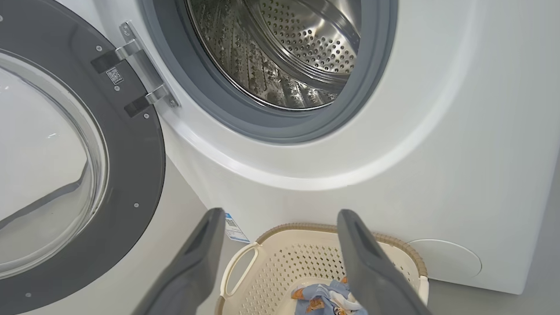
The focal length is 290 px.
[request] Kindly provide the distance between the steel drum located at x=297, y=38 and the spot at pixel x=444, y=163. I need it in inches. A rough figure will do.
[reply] 20 in.
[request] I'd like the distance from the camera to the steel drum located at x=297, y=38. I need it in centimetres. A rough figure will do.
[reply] 71 cm.
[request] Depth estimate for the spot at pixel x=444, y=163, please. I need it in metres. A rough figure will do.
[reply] 0.33 m.
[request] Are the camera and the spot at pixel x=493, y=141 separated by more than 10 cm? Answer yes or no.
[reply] Yes.
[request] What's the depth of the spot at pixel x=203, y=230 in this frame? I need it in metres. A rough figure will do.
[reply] 0.09 m.
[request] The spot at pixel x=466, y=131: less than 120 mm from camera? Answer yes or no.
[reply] No.
